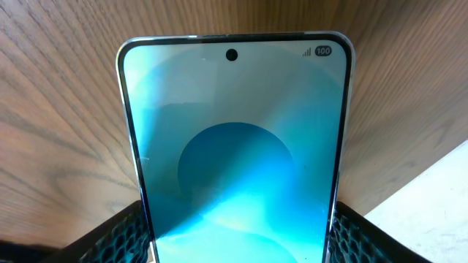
depth from camera for the phone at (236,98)
Measure in centimeters. Digits only. -> 7.4
End effector frame, image vertical: up or down toward the phone? -> up
The phone sideways from the fingers: how far? Measure in centimeters. Digits only. Positive means right. -> +0.1
